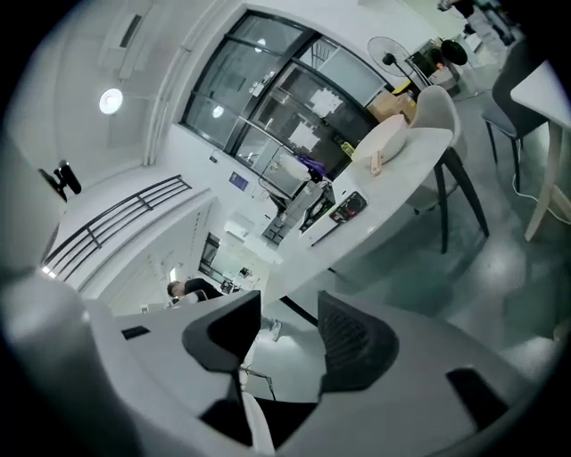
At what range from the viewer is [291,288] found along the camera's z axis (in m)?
0.557

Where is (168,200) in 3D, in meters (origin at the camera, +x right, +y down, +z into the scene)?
(-2.747, -0.630, 2.431)

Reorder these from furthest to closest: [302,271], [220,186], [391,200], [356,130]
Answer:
[220,186], [356,130], [302,271], [391,200]

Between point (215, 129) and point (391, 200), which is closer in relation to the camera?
point (391, 200)

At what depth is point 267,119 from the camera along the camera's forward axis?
2.427 meters

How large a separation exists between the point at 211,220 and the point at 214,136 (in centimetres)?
239.4

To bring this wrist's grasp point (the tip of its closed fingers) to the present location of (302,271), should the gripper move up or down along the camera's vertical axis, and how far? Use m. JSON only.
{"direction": "down", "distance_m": 0.138}

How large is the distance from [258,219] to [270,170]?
129.7 cm

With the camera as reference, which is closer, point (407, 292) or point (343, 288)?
point (407, 292)

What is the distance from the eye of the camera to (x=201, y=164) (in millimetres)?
2872

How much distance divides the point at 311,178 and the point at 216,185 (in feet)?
7.816

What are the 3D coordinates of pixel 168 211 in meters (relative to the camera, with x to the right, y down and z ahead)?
(-2.507, -0.352, 2.237)

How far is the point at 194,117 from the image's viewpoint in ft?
8.344

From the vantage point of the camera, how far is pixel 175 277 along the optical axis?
3109 mm

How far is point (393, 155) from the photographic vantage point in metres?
0.417

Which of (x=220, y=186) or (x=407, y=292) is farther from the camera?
(x=220, y=186)

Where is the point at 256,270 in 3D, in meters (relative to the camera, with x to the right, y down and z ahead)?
(-1.012, 1.344, 4.045)

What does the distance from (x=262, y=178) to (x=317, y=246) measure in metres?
2.972

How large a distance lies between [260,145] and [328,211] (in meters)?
3.077

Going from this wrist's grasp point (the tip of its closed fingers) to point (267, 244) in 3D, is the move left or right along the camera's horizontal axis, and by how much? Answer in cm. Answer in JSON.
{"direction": "left", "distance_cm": 54.3}

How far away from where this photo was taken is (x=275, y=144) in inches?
107.69

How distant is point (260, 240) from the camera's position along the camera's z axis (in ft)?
10.862

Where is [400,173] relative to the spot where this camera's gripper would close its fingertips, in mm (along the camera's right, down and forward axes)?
(383, -237, 254)

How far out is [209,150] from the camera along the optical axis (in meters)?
2.672

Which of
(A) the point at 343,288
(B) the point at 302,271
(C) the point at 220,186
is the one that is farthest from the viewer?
(C) the point at 220,186

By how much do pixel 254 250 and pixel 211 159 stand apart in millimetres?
2522

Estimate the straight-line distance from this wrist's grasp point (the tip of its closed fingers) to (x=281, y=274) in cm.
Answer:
68.3
